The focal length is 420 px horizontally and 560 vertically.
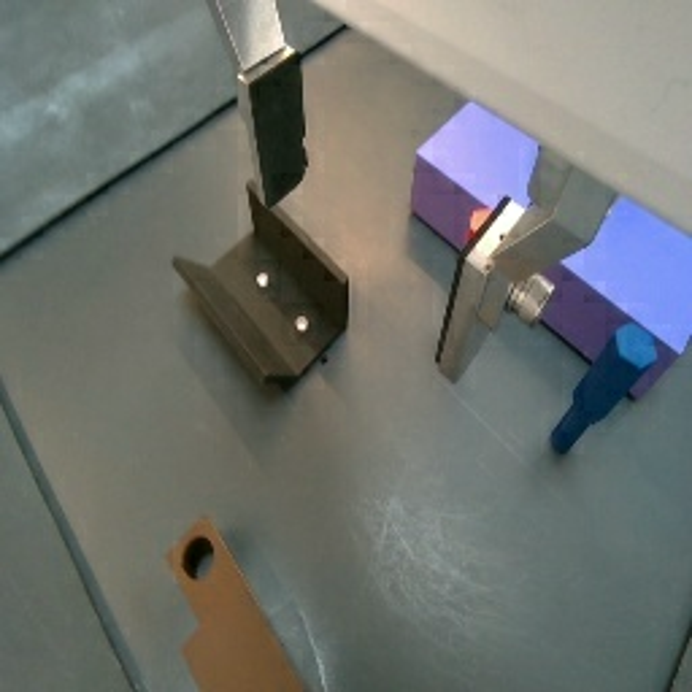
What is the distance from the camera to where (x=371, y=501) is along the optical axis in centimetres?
29.7

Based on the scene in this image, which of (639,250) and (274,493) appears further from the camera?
(639,250)

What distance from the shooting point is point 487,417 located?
12.73 inches

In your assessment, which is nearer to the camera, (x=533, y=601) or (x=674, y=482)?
(x=533, y=601)

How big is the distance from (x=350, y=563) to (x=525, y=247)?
223mm

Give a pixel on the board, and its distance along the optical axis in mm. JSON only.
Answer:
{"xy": [482, 158], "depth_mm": 369}

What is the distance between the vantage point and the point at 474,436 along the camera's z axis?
1.040 feet

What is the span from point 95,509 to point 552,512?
321 mm

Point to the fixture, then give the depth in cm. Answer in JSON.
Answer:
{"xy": [271, 304], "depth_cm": 36.1}

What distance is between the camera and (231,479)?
30.4 cm

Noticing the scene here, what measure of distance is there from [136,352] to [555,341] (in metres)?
0.350

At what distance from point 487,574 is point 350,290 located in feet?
0.657

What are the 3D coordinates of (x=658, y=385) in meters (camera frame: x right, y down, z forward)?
(0.256, 0.024, 0.334)

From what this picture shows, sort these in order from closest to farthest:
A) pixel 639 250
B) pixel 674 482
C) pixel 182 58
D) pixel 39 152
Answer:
pixel 674 482
pixel 639 250
pixel 39 152
pixel 182 58

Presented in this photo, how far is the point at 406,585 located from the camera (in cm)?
27.4

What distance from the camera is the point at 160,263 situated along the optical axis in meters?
0.390

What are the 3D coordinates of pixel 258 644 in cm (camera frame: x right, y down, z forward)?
(-4.5, 12.5, 23.3)

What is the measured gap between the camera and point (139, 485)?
302 mm

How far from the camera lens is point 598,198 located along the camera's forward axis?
3.29 inches
